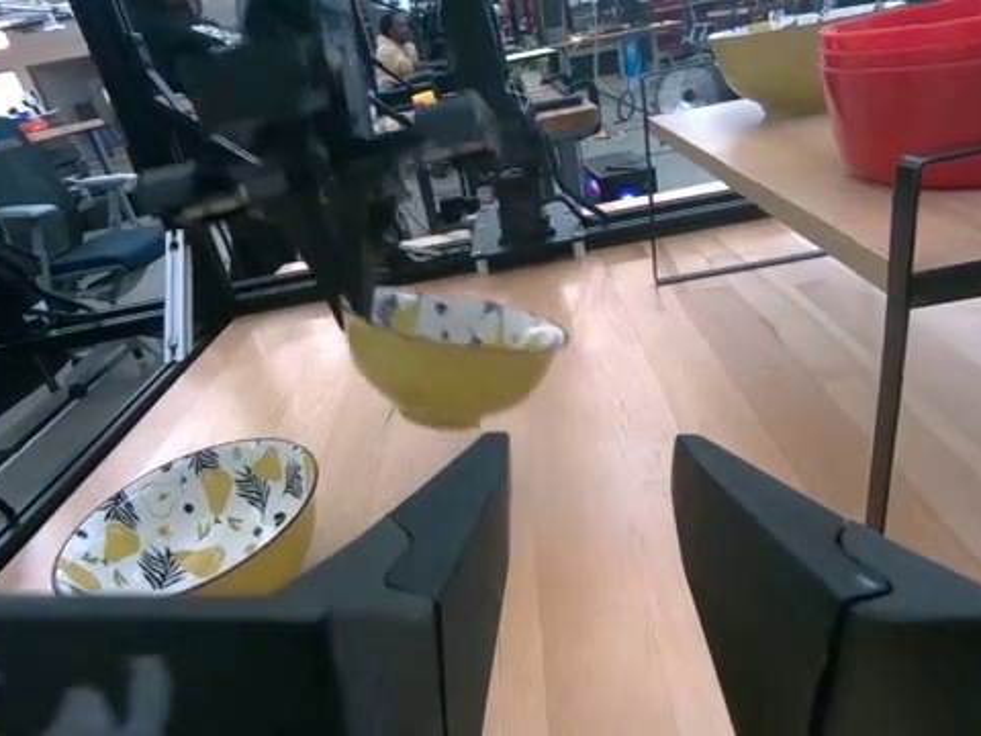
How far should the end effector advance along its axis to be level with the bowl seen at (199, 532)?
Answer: approx. 21.4 cm
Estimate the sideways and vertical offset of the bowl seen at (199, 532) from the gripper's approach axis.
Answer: left: 19.3 cm, down: 15.5 cm
